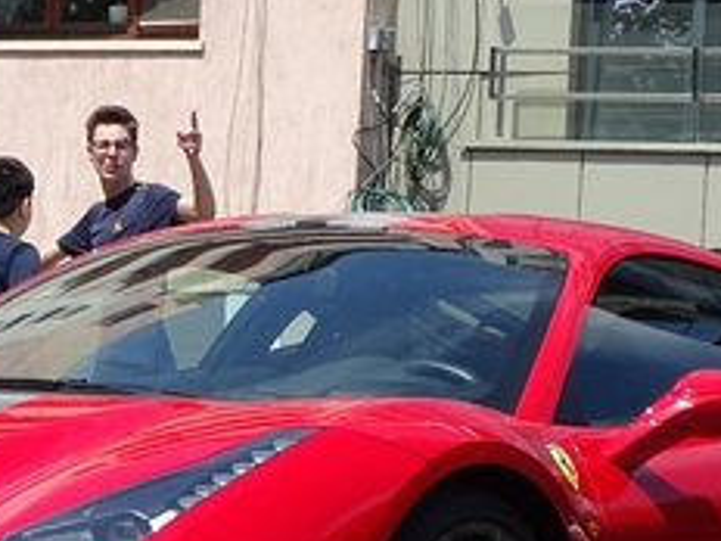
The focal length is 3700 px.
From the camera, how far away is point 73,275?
27.4ft

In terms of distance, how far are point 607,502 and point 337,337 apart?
0.69 meters

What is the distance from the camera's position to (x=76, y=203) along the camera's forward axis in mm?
27926

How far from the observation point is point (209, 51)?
2727cm

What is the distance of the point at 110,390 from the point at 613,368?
1057mm

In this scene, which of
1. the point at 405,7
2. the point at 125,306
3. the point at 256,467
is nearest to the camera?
the point at 256,467

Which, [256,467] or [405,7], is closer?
[256,467]

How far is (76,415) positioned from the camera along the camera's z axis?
698cm

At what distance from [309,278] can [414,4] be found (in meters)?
19.2

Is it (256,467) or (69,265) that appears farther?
(69,265)

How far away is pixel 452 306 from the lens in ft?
25.0

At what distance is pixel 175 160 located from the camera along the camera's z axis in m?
27.4

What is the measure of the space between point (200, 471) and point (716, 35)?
63.7 ft

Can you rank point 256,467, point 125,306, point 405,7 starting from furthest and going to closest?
1. point 405,7
2. point 125,306
3. point 256,467

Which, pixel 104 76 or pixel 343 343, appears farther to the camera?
pixel 104 76

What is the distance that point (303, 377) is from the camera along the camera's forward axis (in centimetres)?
737

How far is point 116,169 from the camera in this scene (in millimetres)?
12702

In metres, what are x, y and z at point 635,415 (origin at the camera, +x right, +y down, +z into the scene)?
(0.56, 0.30, 7.59)

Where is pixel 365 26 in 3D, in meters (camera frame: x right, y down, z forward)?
(0.03, -1.77, 26.82)

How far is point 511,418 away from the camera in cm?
722

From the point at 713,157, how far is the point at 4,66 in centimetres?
586

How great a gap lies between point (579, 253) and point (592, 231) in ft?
0.71

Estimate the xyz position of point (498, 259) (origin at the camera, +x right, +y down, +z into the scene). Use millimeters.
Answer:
(292, -23, 7835)
